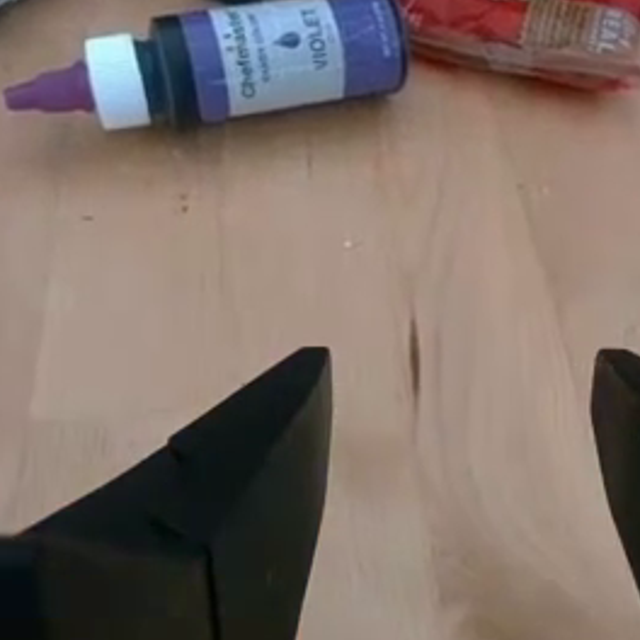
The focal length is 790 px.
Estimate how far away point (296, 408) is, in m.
0.084
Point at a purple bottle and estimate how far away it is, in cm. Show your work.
Position in the image: (231, 61)
Opposite edges: (5, 98), (405, 36)
Size in the image = √((405 − 5)² + (98 − 36)²) = 405 px
Real size ≈ 11.8 cm
Distance = focal length × real size / size in the image = 790 × 11.8 / 405 = 23.0 cm
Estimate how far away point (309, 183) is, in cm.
24.6
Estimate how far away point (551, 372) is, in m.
0.215
